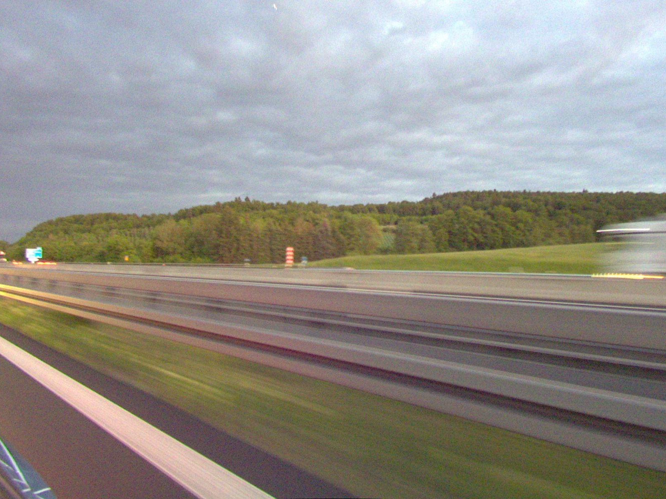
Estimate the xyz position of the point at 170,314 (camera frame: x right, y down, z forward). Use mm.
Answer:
(-5197, 2019, 13385)

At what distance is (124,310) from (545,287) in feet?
51.9

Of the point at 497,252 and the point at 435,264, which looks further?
the point at 497,252

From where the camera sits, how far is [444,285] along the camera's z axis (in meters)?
19.5

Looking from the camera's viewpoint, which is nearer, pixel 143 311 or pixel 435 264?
pixel 143 311

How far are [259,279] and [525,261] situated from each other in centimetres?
4505

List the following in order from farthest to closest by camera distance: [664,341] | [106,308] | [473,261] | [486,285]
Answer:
[473,261]
[486,285]
[106,308]
[664,341]

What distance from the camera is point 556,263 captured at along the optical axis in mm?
56682

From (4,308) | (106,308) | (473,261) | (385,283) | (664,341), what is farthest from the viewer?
(473,261)

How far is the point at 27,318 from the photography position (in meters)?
9.46

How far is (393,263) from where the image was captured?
71.6 metres

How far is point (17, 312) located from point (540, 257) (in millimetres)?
69242

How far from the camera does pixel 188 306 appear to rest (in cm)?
1028

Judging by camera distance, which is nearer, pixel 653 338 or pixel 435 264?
pixel 653 338

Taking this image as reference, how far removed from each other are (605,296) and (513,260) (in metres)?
48.8

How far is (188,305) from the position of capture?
33.7 ft

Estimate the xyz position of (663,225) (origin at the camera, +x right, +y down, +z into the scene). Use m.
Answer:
(16.81, -1.18, 20.92)

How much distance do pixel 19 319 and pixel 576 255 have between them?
242 ft

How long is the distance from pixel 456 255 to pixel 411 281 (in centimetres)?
5796

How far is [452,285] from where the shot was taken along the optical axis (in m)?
19.3

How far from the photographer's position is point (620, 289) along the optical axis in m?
14.9

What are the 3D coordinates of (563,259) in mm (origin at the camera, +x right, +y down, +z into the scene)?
(32926, 1344, 58894)

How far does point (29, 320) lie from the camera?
28.9 feet
